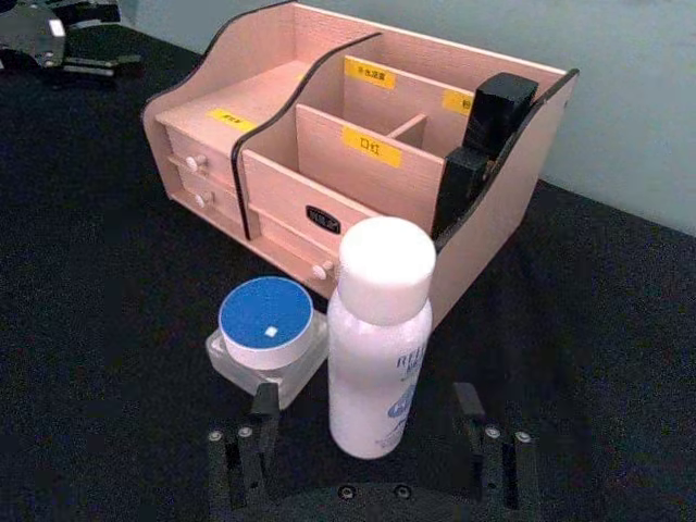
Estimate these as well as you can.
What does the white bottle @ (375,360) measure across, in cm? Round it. About 4 cm across.
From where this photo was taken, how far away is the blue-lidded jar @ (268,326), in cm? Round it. Roughly 24 cm from the viewpoint.
